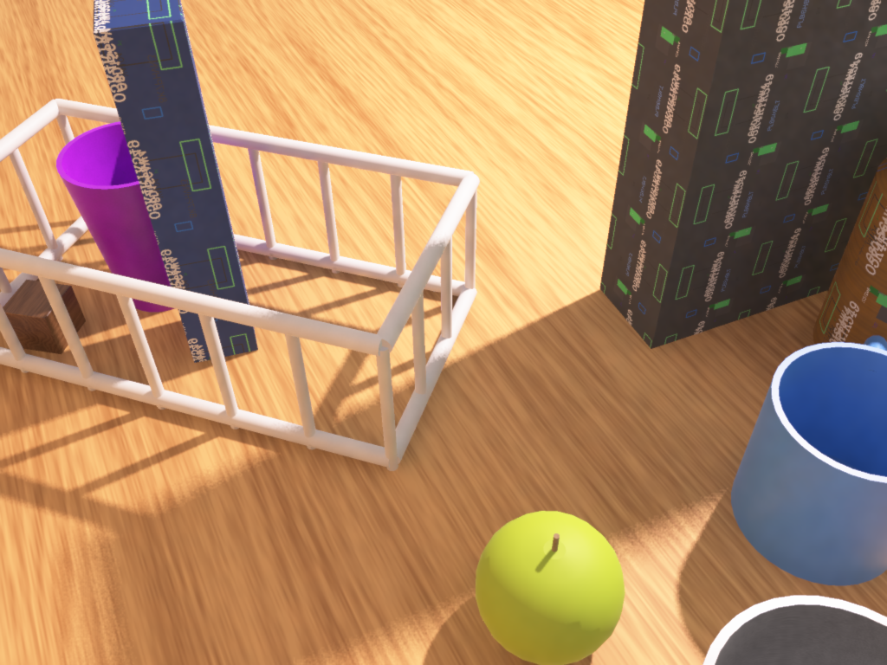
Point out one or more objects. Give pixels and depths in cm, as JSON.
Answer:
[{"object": "cube", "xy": [41, 318], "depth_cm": 50.1}, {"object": "mug", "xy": [806, 487], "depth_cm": 37.3}]

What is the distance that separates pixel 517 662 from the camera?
14.99 inches

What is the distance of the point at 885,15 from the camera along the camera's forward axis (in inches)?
16.27

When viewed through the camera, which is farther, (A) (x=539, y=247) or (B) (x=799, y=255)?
(A) (x=539, y=247)

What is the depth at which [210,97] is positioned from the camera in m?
0.74

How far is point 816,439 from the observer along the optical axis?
0.45 metres

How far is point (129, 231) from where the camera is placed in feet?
1.62

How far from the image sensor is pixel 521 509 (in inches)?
17.26

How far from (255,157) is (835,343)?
13.56 inches

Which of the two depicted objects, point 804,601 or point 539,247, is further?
point 539,247

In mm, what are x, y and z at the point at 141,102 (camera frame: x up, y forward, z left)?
(107, 397, 140)

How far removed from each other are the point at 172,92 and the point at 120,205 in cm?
10.6

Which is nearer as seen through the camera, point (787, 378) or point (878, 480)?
point (878, 480)

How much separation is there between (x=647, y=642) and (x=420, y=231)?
1.059 ft

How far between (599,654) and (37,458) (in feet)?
1.02

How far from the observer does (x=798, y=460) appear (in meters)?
0.37

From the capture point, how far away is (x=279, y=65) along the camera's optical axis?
0.79 metres

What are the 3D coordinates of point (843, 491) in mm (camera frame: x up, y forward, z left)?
(-67, 361, -168)
